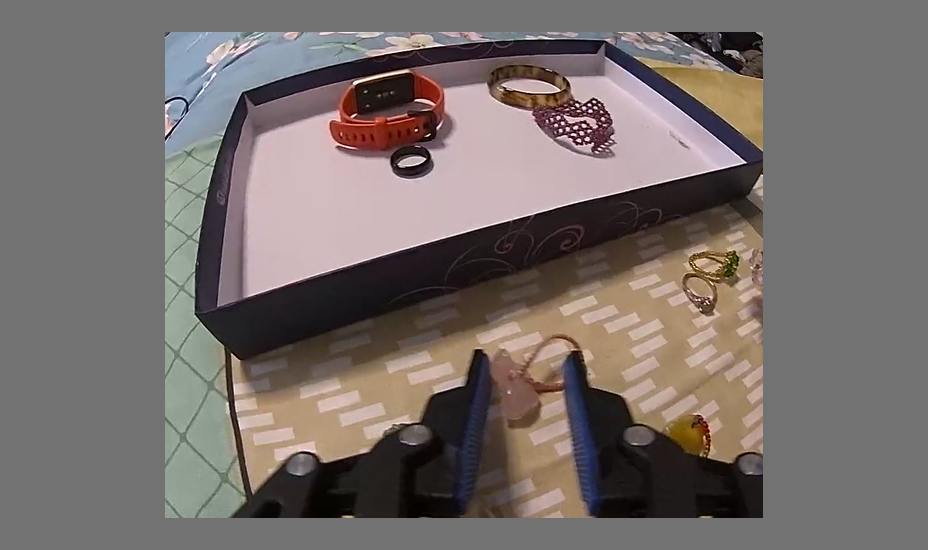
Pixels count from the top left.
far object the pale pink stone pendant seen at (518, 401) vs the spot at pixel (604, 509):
the pale pink stone pendant seen at (518, 401)
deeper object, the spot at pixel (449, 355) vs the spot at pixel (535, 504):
the spot at pixel (449, 355)
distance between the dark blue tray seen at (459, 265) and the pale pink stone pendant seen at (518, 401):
5.3 cm
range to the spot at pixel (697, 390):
12.2 cm
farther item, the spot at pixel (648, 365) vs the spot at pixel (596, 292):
the spot at pixel (596, 292)
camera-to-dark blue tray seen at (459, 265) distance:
13.9 cm
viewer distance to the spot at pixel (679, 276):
15.6 cm
